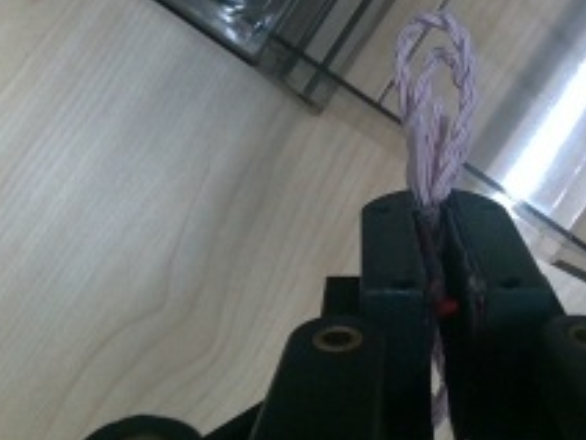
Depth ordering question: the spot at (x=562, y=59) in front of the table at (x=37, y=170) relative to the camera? yes
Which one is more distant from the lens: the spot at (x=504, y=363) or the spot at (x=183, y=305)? the spot at (x=183, y=305)
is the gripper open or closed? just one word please closed
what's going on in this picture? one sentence a dark gripper is pinching a pale purplish braided cord loop above a light wood-look surface, with some clear plastic-looking items near the top.
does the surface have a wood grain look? yes, it has a light wood grain pattern.
